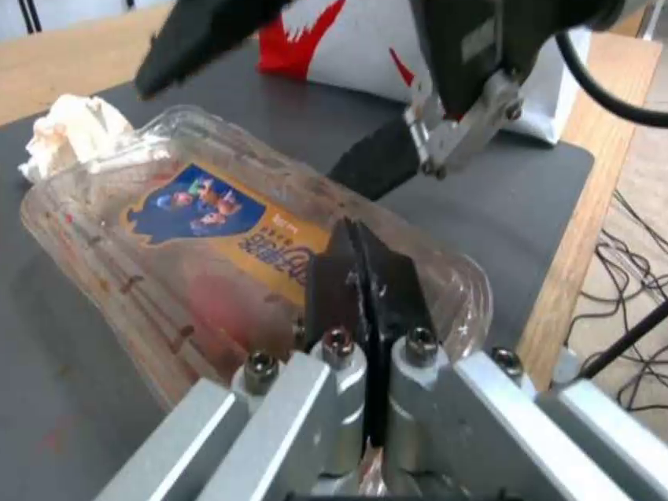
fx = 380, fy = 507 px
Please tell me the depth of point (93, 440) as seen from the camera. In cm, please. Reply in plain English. Maybe 13.9 centimeters.
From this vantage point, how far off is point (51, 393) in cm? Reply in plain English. Looks like 15.1 centimeters.
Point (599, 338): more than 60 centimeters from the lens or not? yep
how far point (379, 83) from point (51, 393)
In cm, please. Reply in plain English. My estimate is 28.5 centimeters.
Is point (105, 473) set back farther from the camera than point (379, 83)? nope
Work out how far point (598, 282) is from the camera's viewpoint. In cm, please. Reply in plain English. Close to 130.0 centimeters.
